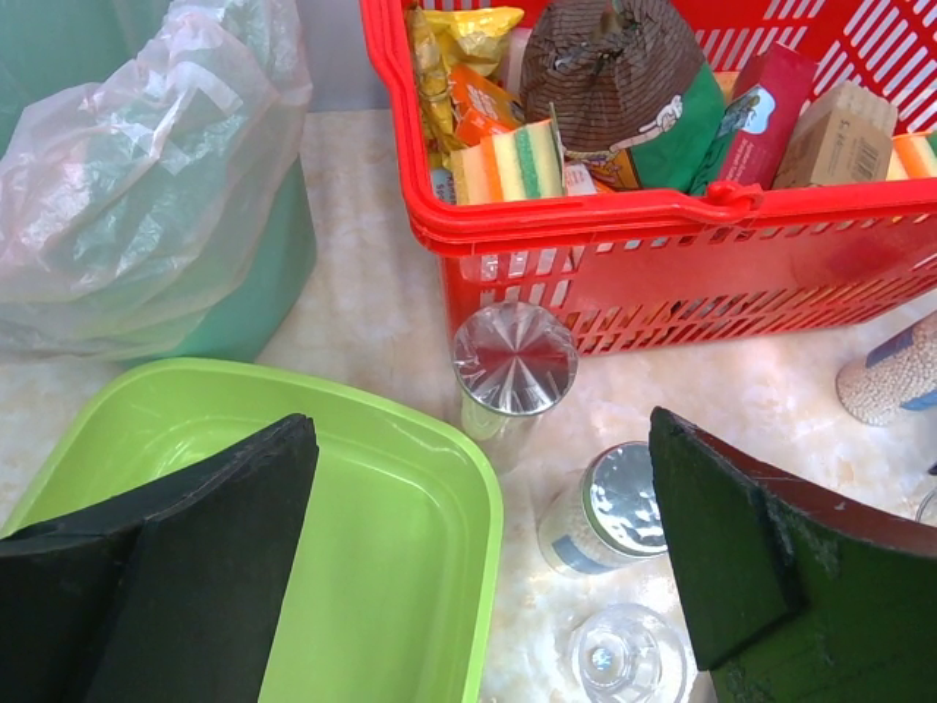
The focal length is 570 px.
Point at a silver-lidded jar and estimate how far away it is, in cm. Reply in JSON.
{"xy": [516, 359], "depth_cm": 31.0}
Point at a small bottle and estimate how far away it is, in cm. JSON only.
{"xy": [886, 384], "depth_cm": 44.0}
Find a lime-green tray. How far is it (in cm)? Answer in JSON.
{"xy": [385, 615], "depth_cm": 38.6}
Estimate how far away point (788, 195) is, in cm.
26.8
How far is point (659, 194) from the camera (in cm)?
25.2
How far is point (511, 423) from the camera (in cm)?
31.5
